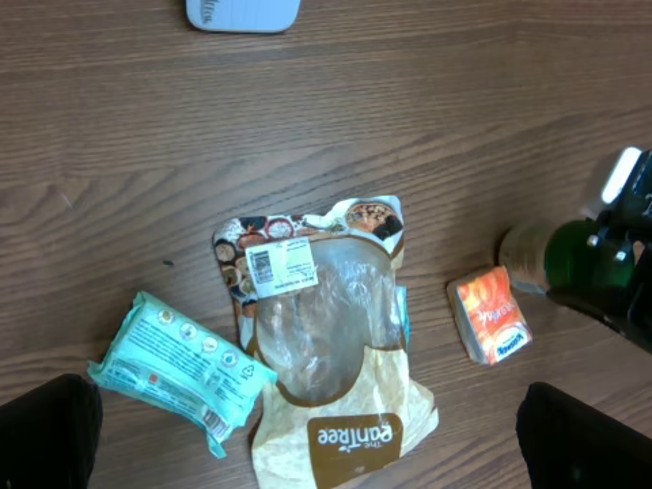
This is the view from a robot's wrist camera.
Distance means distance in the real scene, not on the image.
The distance of the point at column 355, row 139 from the point at column 537, row 148 is about nineteen centimetres.
Comparing the point at column 605, row 447 with the point at column 356, row 348, the object at greater depth is the point at column 356, row 348.
The point at column 442, row 454 sits forty centimetres from the camera.
From the camera, the point at column 643, row 75 is more distant than the point at column 355, row 139 by ten centimetres.
Along the camera's viewing axis, the point at column 537, row 148 is forty-five centimetres out.
